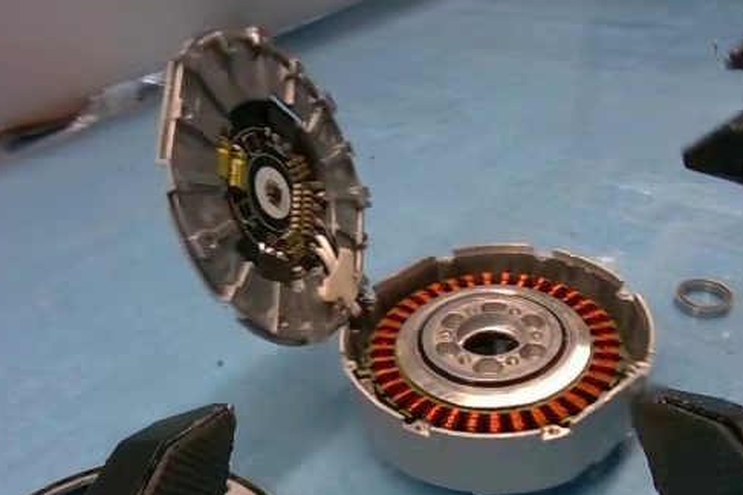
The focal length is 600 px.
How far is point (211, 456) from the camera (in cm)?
9.7
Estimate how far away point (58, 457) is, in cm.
21.0
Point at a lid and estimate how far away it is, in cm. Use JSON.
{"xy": [271, 200], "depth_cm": 17.3}
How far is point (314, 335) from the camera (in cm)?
17.8
